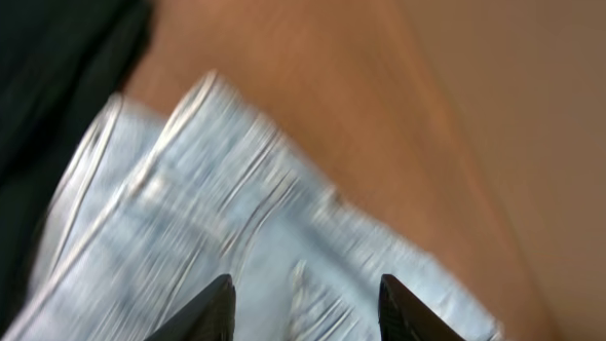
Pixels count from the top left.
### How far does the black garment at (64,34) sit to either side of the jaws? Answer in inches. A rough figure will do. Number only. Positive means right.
-5

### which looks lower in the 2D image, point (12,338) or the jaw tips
point (12,338)

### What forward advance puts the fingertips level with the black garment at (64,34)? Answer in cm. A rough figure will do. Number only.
10

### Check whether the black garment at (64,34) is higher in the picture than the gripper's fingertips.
yes

